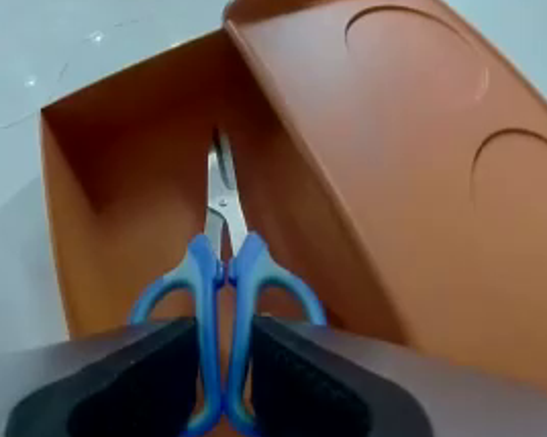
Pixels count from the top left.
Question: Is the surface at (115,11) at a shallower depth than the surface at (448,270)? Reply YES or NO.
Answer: NO

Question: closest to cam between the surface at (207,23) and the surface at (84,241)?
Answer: the surface at (84,241)

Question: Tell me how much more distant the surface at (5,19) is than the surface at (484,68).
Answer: roughly 1.072 metres

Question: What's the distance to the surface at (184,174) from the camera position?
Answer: roughly 0.181 metres

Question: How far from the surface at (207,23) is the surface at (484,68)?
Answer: roughly 1.394 metres

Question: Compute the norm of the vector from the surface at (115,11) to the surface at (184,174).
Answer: roughly 1.643 metres

